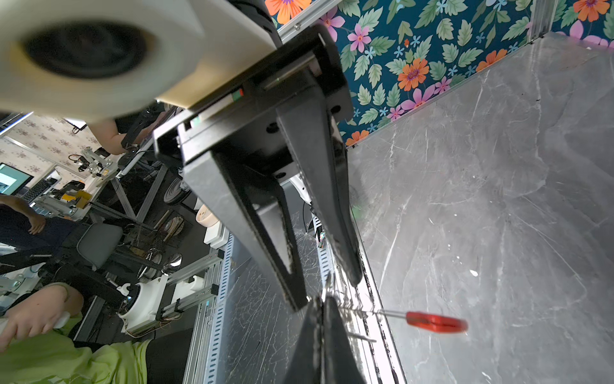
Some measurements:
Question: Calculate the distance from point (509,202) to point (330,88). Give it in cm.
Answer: 52.0 cm

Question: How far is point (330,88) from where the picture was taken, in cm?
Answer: 10.9 cm

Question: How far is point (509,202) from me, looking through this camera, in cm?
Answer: 45.0 cm

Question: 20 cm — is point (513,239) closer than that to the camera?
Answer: no

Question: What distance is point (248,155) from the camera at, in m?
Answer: 0.111 m

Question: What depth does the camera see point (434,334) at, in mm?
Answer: 394 mm

